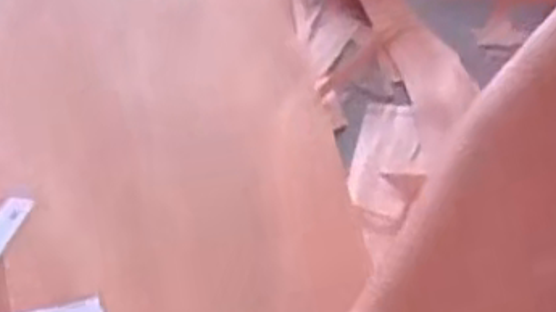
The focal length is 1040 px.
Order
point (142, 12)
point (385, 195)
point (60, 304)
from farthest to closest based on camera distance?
point (385, 195)
point (142, 12)
point (60, 304)

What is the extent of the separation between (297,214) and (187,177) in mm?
60

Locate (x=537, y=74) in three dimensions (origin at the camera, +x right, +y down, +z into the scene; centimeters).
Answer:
(8.7, -2.7, 34.5)

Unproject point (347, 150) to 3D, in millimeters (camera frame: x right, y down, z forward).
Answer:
(105, -9, 1575)

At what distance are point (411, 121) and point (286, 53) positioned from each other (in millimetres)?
1015

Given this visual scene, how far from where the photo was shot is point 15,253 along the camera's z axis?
1.619 feet

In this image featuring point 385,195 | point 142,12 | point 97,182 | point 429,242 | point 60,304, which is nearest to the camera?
point 429,242

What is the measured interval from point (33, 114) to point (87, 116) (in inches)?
1.08

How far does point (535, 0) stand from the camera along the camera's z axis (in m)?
1.747

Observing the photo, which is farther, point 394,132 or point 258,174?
point 394,132

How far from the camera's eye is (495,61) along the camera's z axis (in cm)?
169.9

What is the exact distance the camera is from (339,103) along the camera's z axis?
5.274 feet

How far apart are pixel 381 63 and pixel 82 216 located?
1.183m

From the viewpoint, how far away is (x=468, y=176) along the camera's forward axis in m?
0.334

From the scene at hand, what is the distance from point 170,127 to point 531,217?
26.5 cm

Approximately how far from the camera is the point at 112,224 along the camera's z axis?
513 mm

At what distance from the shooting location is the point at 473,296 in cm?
32.1

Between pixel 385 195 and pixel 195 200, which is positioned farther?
pixel 385 195

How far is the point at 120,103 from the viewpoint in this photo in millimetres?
557

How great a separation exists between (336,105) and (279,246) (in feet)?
3.635

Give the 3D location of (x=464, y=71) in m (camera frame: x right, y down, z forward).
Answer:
(0.302, -0.137, 1.674)

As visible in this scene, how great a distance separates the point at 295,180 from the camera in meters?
0.534
